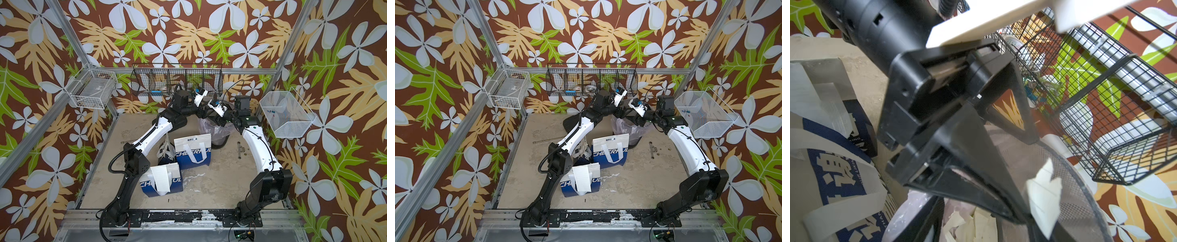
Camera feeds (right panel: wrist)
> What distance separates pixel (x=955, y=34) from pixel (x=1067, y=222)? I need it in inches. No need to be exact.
I'd say 11 in.
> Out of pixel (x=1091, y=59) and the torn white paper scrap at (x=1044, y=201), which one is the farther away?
Pixel (x=1091, y=59), I'd say.
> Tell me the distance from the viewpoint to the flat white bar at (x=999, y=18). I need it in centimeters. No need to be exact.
It's about 6 cm away.
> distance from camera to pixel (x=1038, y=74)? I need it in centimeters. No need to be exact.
Approximately 39 cm.
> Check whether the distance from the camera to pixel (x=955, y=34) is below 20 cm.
yes
